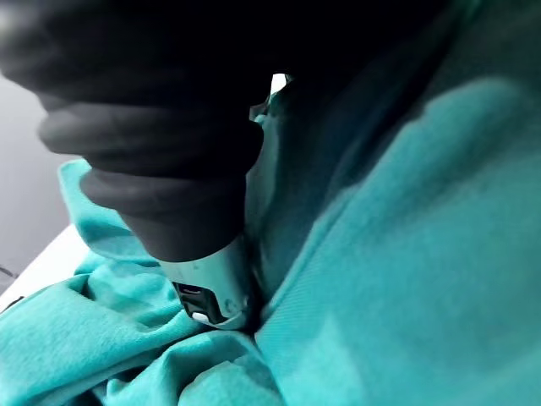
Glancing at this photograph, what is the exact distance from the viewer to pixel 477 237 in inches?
2.14

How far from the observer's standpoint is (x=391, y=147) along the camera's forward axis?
0.068m

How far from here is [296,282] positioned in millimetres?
76

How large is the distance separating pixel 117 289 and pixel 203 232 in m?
0.063

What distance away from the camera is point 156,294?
10.3 cm

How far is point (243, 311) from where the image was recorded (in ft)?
0.262

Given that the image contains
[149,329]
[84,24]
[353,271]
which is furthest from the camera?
[149,329]

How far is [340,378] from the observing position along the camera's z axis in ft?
0.248

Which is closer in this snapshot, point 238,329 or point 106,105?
point 106,105

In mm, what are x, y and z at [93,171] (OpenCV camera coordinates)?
(-42, -10, 63)

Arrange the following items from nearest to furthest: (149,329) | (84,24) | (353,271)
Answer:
(84,24) < (353,271) < (149,329)

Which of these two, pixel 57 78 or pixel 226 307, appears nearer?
pixel 57 78

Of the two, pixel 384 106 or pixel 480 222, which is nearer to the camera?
pixel 480 222

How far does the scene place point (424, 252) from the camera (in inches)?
2.37

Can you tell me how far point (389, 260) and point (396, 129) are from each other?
37mm

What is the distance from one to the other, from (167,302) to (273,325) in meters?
0.046

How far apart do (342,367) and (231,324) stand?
3.5cm

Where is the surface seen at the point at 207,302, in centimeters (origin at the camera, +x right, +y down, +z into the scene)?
(-1.6, 2.6, 7.4)

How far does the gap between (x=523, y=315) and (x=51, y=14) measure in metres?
0.099

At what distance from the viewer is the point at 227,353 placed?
81 millimetres

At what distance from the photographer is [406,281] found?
6.1 centimetres

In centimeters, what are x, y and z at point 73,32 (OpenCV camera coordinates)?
(-3.1, -2.9, 4.1)
